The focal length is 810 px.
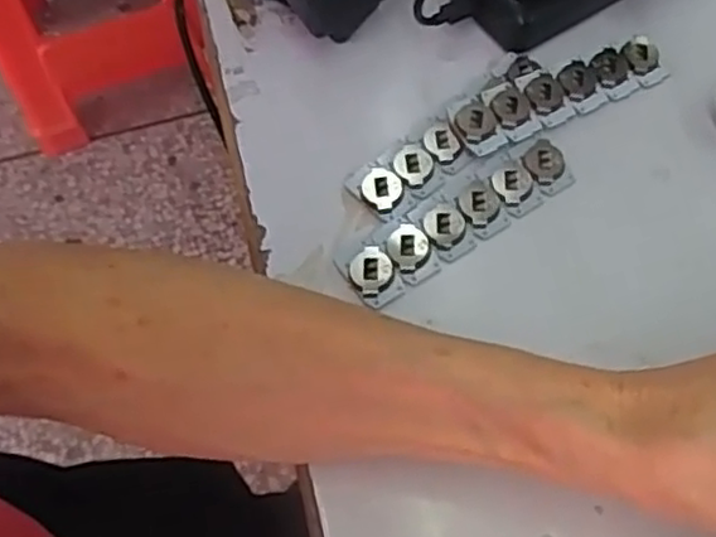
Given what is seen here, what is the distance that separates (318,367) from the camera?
26.2 cm

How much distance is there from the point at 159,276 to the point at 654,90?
23.3cm

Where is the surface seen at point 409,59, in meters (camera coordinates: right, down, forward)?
(0.025, -0.099, 0.386)

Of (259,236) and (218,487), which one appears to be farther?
(218,487)

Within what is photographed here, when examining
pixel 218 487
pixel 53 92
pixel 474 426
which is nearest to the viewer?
pixel 474 426

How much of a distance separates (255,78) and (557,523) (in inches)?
9.52

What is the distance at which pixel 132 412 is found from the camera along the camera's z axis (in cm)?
28.7

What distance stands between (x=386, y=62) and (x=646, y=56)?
0.122 meters

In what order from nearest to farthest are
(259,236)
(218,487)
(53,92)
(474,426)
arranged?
(474,426)
(259,236)
(218,487)
(53,92)

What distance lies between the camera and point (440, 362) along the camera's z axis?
24.8 centimetres

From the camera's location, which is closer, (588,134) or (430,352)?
(430,352)

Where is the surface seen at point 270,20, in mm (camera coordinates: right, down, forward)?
(-42, -122, 408)

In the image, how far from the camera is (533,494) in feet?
0.915

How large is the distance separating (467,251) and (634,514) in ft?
0.393

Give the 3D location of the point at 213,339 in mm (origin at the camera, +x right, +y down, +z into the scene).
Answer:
(-45, 23, 271)

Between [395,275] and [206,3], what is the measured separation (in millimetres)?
189

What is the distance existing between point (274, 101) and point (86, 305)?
148 millimetres

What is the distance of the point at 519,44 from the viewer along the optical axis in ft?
1.231

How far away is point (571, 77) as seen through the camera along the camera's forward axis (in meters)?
0.361

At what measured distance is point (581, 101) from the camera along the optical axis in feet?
1.169

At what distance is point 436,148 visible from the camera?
351mm

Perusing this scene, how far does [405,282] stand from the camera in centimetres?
32.5
